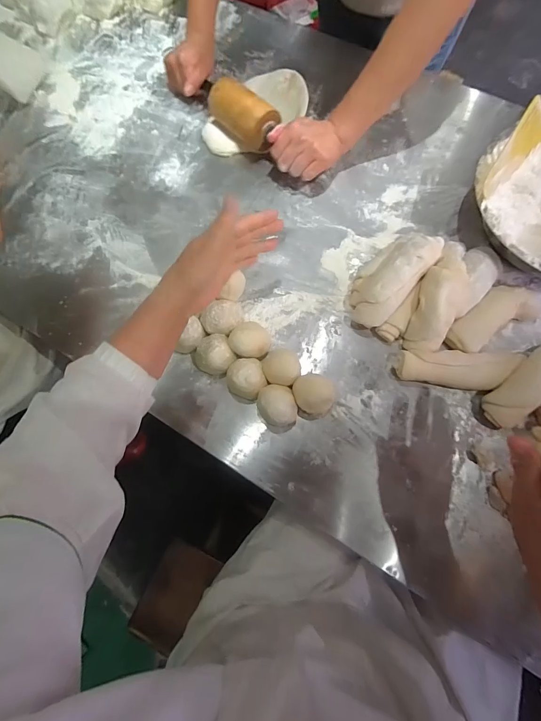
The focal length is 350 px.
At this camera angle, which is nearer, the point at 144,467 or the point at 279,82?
the point at 279,82

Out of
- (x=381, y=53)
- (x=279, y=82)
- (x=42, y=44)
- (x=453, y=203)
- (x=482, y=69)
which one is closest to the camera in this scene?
(x=381, y=53)

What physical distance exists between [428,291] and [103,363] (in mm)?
415

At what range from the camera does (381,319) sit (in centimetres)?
50.0

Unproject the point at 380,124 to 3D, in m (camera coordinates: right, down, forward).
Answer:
(0.204, -0.436, 0.645)

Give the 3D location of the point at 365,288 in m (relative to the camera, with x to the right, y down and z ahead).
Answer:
(0.137, -0.103, 0.501)

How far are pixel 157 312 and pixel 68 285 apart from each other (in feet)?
1.020

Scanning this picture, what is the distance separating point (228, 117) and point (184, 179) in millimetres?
127

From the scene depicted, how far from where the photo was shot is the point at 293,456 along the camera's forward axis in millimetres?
484

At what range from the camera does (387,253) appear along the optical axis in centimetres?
52.5

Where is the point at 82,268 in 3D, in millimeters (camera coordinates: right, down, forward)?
(-316, -155, 586)

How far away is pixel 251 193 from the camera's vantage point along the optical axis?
613 mm

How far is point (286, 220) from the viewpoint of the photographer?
23.24 inches

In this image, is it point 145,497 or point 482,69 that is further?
point 482,69

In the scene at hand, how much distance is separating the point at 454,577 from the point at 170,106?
0.901 m

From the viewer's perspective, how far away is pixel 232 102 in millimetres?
579

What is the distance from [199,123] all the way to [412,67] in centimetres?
37.4

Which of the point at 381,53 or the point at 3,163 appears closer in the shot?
the point at 381,53

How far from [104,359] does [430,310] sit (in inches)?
16.07

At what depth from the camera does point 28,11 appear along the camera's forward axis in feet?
2.404

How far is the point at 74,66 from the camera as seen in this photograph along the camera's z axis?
718 millimetres

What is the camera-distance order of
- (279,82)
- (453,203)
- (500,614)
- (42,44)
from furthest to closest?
(42,44) > (279,82) > (453,203) > (500,614)

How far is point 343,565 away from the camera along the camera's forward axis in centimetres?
50.9
